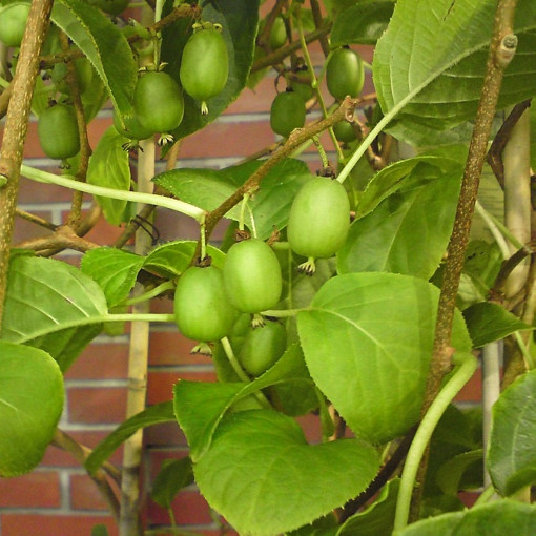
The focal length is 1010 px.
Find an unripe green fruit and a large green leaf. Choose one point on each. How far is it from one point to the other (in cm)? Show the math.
Unripe green fruit: at (204, 65), depth ≈ 42.6 cm
Large green leaf: at (373, 348), depth ≈ 39.1 cm
Difference in the image plane ≈ 13.4 cm
Depth difference = 42.6 - 39.1 = 3.5 cm
Total distance = sqrt(difference in the image plane^2 + depth difference^2) = sqrt(13.4^2 + 3.5^2) = 13.8 cm
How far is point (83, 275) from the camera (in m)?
0.428
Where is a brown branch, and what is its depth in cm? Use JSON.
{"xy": [277, 158], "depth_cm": 38.2}
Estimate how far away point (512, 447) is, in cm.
36.8
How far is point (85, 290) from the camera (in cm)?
42.8
